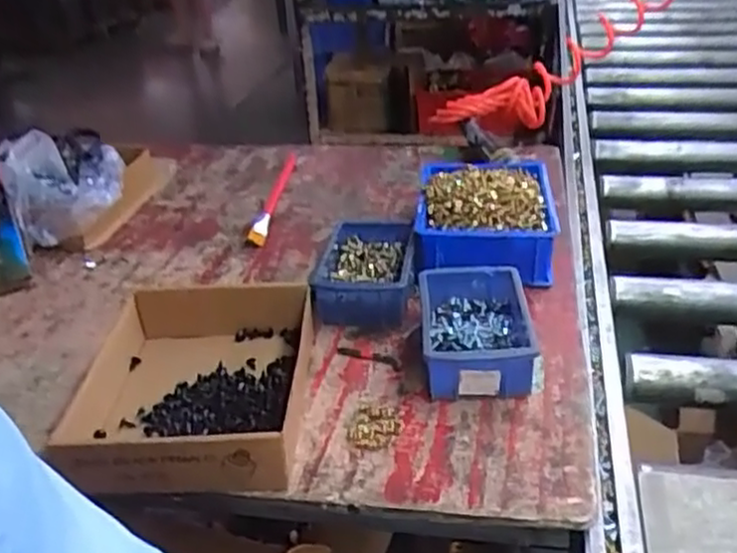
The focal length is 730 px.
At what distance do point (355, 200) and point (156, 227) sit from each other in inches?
10.96

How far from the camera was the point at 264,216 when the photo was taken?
0.921 meters

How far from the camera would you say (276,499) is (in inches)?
21.58

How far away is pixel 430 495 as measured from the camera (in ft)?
1.757

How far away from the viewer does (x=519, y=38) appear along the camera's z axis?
2.780 meters

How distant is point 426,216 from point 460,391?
243mm

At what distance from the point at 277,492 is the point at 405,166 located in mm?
671

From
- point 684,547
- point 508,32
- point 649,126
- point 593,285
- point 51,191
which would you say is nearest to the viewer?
point 684,547

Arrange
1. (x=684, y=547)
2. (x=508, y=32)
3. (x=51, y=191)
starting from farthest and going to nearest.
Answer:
1. (x=508, y=32)
2. (x=51, y=191)
3. (x=684, y=547)

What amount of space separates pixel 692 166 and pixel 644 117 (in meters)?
0.196

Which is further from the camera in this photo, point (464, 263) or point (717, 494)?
point (464, 263)

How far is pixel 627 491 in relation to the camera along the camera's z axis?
22.12 inches

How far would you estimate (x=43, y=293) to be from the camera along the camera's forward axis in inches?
32.37

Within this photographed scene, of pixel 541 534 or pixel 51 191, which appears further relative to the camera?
pixel 51 191

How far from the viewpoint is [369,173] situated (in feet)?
3.464

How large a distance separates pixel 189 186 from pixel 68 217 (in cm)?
22.2

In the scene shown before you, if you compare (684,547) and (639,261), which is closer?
(684,547)

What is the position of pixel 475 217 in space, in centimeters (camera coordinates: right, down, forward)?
(11.4, -6.3, 77.2)

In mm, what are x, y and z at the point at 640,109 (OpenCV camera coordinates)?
(522, -320, 1394)

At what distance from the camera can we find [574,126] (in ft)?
4.271

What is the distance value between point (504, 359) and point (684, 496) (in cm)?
16.8

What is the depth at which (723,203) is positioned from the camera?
1.091 m

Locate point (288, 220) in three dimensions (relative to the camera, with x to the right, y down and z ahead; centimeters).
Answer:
(-10.5, -7.4, 95.8)
